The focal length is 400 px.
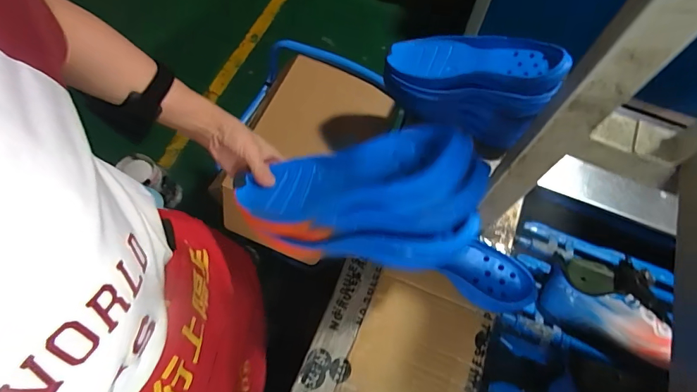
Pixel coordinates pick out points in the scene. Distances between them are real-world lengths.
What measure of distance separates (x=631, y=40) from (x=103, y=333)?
38.9 centimetres

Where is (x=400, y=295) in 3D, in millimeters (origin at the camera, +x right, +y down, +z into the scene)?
(79, 148, 592)

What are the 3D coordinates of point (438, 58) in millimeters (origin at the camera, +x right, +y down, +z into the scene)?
(155, -235, 673)

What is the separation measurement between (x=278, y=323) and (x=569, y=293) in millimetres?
572

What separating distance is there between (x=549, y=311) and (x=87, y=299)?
626 mm

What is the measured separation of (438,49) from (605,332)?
52.2cm

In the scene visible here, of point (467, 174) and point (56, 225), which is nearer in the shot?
point (56, 225)

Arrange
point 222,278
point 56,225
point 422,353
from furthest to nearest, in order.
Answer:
point 422,353 > point 222,278 > point 56,225

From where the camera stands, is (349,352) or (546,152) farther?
(349,352)

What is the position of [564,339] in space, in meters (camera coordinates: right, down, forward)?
(0.345, 0.228, 0.618)

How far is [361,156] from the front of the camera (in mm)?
427

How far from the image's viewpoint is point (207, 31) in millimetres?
2168

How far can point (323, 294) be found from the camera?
86.7cm

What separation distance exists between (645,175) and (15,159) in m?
0.48

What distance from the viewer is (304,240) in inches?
17.66

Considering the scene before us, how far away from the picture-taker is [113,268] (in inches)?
9.20

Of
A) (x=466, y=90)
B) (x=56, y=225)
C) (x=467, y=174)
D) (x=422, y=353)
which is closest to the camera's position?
(x=56, y=225)

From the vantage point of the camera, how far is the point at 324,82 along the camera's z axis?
925 millimetres

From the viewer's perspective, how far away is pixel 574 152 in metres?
0.39

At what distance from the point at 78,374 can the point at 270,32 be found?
6.129 feet

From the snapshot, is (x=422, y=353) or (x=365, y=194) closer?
(x=365, y=194)

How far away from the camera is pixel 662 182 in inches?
14.69

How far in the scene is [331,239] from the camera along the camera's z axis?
438mm
